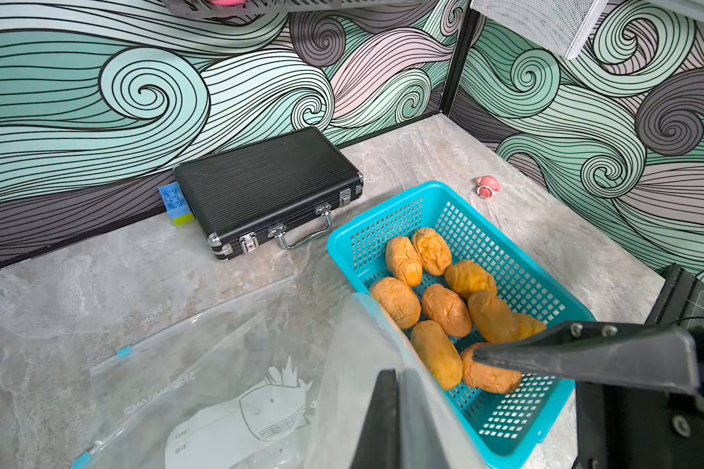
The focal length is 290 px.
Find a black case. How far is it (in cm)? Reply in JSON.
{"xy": [257, 189], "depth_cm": 53.6}
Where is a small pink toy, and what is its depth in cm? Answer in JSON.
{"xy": [488, 185], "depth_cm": 72.4}
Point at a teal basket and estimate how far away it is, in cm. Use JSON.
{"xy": [508, 422], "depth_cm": 36.2}
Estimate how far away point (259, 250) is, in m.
0.530
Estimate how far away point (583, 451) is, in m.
0.158
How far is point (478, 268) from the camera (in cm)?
50.6
